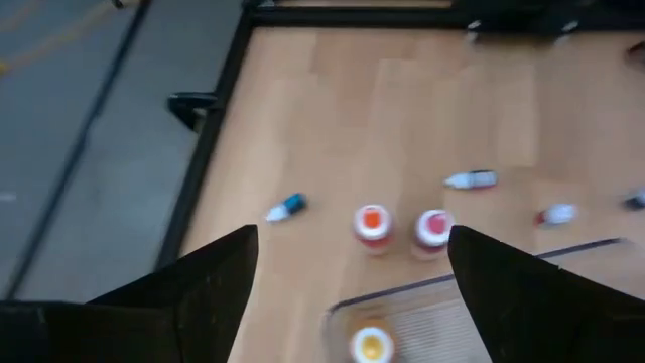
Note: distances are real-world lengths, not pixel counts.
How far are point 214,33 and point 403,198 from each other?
1.81 metres

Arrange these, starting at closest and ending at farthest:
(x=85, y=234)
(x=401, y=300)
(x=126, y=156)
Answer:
(x=401, y=300) → (x=85, y=234) → (x=126, y=156)

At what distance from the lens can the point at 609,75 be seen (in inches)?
15.04

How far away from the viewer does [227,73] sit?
0.47 m

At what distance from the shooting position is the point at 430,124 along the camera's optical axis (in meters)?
0.40

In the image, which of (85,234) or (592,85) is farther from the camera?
(85,234)

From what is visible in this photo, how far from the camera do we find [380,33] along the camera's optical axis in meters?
0.47

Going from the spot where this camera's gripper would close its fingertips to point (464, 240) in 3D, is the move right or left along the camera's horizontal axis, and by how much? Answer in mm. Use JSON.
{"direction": "right", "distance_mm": 31}

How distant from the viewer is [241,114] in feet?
1.49

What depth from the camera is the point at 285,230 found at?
380 mm

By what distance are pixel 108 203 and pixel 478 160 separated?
1.62m

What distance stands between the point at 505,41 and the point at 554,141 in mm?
154

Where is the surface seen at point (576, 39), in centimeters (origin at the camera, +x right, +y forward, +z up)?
(31.7, 40.8, 18.3)

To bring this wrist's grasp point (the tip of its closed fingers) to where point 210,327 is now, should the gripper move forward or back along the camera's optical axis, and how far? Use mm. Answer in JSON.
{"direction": "back", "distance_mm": 37}

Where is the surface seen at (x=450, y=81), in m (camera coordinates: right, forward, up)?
(0.161, 0.417, 0.133)

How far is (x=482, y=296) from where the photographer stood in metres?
0.09

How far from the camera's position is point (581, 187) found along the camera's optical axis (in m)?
0.34

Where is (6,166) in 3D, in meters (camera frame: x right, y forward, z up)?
(-1.659, 1.682, 0.094)

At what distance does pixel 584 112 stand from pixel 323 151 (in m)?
0.30

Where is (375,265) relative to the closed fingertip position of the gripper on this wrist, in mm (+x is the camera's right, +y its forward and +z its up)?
(43, 238, -67)

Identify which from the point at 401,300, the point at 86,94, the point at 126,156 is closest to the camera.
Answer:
the point at 401,300

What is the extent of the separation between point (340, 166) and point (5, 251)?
6.087 feet

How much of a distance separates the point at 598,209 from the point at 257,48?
0.48 metres

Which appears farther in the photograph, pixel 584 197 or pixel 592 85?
pixel 592 85

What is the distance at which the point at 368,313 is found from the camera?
13.05 inches

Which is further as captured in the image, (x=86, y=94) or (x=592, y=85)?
(x=86, y=94)

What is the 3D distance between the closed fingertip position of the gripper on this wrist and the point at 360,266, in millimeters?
252
